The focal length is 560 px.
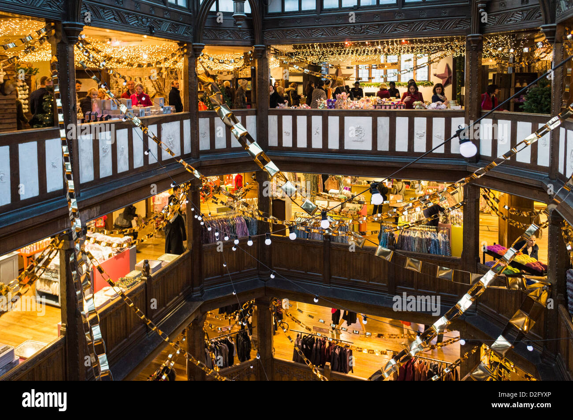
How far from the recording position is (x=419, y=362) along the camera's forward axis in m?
11.9

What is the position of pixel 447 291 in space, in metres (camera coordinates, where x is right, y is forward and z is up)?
(3.17, 11.05, -1.62)

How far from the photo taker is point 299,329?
1440cm

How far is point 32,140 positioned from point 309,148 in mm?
6262

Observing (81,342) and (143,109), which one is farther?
(143,109)

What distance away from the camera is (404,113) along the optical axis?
36.3 ft

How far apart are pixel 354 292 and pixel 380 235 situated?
1338mm

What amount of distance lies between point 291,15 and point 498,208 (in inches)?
267

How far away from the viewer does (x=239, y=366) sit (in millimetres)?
12898

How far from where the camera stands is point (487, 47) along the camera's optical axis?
37.8 ft

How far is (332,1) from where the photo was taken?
37.7 feet

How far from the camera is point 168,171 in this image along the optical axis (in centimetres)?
1016

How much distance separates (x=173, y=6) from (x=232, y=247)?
5053mm

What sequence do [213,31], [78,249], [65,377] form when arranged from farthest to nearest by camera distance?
[213,31], [65,377], [78,249]

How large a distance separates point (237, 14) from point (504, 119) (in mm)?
4920

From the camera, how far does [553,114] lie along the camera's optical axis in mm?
8469

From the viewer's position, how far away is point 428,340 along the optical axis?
229 inches

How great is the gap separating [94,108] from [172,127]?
5.91 feet

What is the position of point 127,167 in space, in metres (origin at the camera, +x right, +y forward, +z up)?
(-2.63, 9.23, 0.70)

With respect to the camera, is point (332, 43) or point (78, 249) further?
point (332, 43)

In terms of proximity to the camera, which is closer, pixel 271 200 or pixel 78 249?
pixel 78 249

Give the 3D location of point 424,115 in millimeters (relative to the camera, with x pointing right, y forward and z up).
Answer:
(2698, 10930, 1842)

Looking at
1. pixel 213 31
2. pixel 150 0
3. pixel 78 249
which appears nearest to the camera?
pixel 78 249
